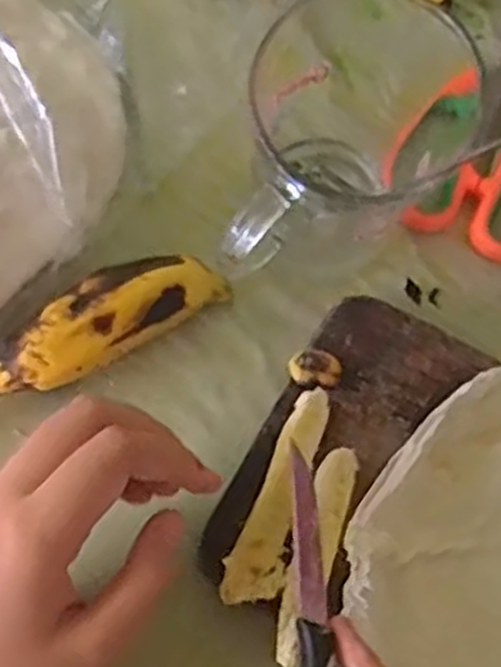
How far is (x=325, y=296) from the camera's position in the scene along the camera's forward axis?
1.233ft

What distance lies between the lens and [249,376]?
369 mm

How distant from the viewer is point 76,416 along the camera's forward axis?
276mm

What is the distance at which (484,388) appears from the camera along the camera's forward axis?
1.154 feet

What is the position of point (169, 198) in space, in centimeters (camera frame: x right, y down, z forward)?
(-3.7, -5.7, 38.9)

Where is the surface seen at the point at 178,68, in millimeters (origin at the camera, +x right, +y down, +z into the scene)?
(-34, -115, 403)

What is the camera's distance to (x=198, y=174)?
389mm

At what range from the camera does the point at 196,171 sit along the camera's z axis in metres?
0.389

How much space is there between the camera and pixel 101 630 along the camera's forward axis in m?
0.263

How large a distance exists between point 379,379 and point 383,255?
5.9 cm

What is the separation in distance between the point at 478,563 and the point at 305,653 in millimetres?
91

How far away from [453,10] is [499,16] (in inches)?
0.82

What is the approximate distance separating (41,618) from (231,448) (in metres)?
0.126

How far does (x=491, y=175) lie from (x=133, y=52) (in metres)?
0.165

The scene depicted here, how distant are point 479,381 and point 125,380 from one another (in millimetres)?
142

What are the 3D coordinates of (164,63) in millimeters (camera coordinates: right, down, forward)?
(-40, -117, 403)

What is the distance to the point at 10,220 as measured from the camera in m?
0.338

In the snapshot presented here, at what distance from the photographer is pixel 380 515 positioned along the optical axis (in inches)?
12.73
